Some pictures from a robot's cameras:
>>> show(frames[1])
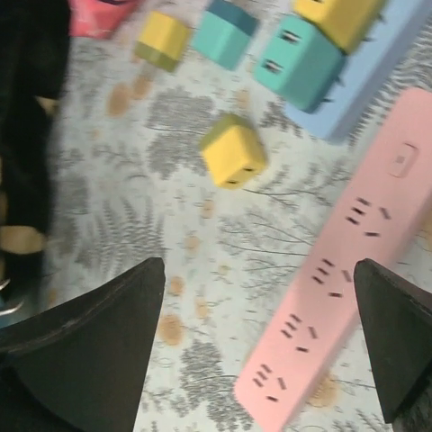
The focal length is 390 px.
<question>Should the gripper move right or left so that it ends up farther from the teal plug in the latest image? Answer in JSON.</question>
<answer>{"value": "left"}</answer>
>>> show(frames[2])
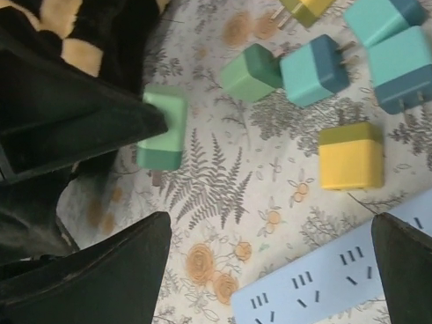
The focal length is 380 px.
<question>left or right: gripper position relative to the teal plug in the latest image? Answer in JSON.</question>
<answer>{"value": "left"}</answer>
